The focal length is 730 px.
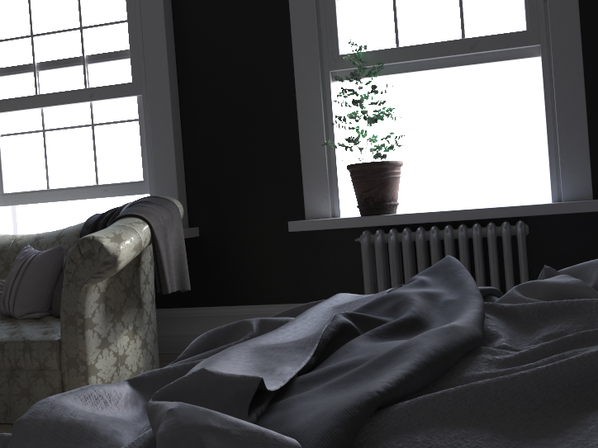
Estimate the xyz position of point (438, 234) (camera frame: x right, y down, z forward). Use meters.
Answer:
(0.87, 0.07, 4.53)

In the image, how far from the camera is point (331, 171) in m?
4.95

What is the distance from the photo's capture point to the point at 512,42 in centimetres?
454

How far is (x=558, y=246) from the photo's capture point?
462cm

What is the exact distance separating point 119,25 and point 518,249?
10.7 feet

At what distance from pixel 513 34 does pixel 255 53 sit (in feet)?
5.80

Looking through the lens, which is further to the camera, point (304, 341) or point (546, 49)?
point (546, 49)

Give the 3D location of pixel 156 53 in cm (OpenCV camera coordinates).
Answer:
(-102, -122, 524)

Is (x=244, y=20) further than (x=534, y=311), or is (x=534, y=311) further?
(x=244, y=20)

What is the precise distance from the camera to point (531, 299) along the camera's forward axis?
6.33ft

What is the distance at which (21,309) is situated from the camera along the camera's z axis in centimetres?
448

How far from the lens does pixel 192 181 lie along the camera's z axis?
535cm

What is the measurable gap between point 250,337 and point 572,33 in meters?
3.37

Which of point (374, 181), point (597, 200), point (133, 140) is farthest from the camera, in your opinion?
point (133, 140)

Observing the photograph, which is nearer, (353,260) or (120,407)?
(120,407)

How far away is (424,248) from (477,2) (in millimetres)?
1614

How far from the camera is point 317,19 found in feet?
16.2

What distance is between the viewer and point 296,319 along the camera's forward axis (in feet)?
6.39

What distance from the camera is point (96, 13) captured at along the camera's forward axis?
17.8 ft

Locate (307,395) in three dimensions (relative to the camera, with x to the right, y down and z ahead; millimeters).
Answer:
(14, 279, 1198)

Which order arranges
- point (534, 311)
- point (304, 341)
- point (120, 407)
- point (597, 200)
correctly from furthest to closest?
point (597, 200)
point (534, 311)
point (304, 341)
point (120, 407)

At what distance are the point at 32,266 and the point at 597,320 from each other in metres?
3.72

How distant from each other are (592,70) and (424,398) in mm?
4003
